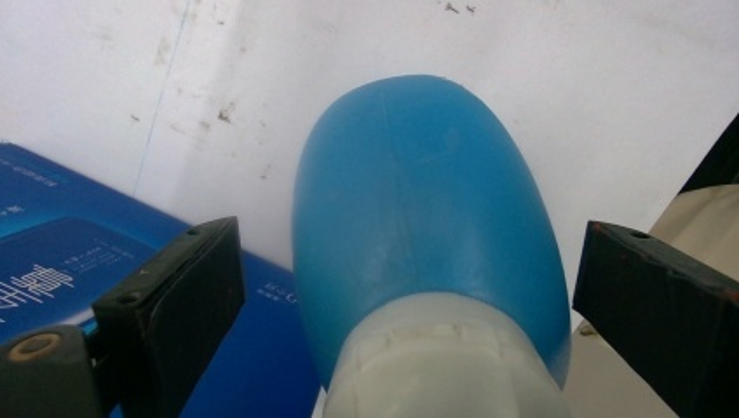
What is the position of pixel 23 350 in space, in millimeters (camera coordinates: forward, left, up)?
(55, 51, -21)

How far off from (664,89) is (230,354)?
274 millimetres

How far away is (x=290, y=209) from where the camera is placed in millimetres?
244

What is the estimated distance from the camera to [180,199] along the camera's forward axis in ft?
0.806

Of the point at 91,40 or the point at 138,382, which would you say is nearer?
the point at 138,382

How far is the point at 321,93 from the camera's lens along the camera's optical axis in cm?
23.0

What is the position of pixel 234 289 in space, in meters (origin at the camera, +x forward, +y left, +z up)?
(0.097, 0.035, -0.021)

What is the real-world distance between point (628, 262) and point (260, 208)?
0.207 meters

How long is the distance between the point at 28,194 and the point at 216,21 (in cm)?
14.2

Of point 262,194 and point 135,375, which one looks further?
point 262,194

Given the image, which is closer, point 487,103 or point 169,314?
point 169,314

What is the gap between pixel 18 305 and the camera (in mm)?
144

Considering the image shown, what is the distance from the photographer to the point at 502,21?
0.221m

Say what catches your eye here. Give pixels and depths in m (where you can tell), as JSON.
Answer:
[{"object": "bottle", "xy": [427, 216]}, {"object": "carton", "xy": [53, 262], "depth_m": 0.170}]

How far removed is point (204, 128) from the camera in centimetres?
23.5

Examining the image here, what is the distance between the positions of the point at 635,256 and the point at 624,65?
18.9 centimetres

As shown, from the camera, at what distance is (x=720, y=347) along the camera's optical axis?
0.064 metres

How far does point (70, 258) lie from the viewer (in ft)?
0.578
